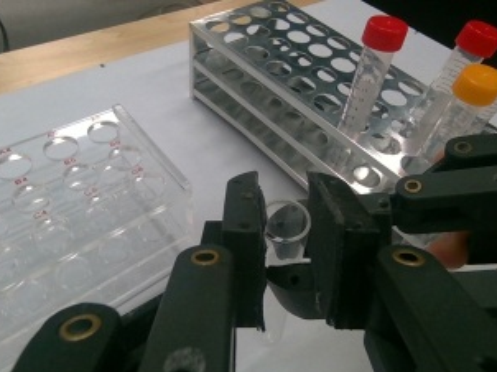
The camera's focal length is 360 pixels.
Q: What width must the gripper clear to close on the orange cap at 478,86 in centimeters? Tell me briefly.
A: Just about 2.0 cm.
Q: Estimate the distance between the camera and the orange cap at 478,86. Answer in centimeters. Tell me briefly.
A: Roughly 17.2 cm from the viewpoint.
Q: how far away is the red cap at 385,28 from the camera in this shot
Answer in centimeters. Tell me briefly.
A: 17.8 cm or so.
